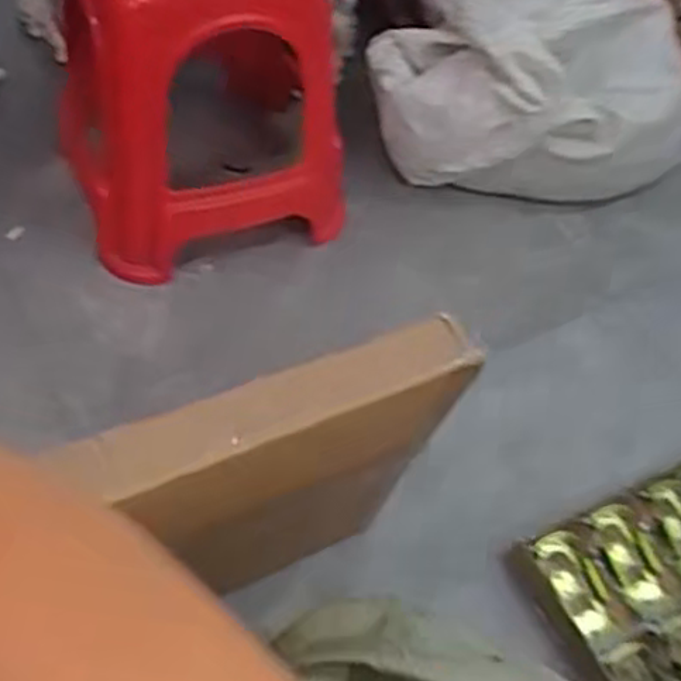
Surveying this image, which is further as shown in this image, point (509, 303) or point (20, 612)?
point (509, 303)

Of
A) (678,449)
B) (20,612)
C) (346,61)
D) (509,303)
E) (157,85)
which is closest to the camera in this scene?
(20,612)

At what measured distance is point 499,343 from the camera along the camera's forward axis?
125.0 centimetres

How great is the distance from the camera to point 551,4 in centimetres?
133.2

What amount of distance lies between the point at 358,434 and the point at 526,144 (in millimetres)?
763

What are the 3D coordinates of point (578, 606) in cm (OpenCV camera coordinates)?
(28.1, 31.4, 105.1)

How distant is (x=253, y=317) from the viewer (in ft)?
4.501

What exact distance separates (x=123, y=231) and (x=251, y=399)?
0.914 metres

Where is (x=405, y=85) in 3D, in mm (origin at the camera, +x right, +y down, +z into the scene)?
(89, -349, 1244)

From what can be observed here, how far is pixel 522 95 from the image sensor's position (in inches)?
49.05

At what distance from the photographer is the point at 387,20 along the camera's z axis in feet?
4.525

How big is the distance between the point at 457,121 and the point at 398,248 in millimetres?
212

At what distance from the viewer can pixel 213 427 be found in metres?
0.631

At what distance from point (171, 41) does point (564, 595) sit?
2.552 feet

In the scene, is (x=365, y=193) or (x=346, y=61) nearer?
(x=365, y=193)

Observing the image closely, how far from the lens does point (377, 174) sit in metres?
1.399

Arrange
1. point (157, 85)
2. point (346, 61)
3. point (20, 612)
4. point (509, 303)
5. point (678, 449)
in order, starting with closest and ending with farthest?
point (20, 612) → point (157, 85) → point (678, 449) → point (509, 303) → point (346, 61)

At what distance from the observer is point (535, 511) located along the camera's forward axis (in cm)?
120.2

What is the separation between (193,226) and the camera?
4.265 feet

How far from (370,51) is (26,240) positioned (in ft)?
1.855

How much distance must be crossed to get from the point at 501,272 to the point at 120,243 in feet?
2.036

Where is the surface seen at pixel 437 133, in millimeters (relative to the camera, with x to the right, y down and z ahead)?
(142, -301, 1320)

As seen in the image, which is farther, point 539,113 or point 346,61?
point 346,61
